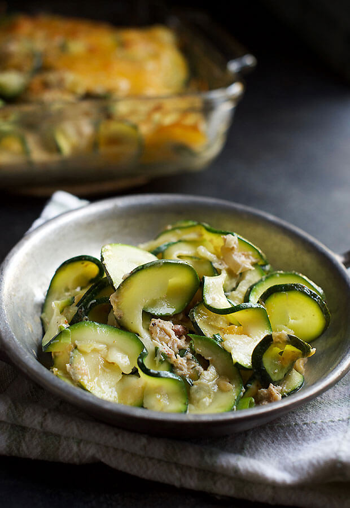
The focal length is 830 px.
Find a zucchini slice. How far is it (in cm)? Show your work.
Position in the image: (204, 236)
Edges: (144, 244), (263, 254)
Apparent size = sqrt((263 - 144)**2 + (254 - 244)**2) = 119 px
Actual size ~ 6.6 cm
Depth = focal length * actual size / apparent size = 830 * 6.6 / 119 = 46.0 cm
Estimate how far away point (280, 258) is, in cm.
47.6
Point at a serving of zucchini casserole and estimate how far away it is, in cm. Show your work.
Position in the image: (181, 324)
Edges: (41, 317), (326, 326)
Apparent size = sqrt((326 - 41)**2 + (326 - 317)**2) = 285 px
Actual size ~ 13.8 cm
Depth = focal length * actual size / apparent size = 830 * 13.8 / 285 = 40.2 cm
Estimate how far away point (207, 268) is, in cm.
43.6
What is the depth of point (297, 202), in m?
0.65
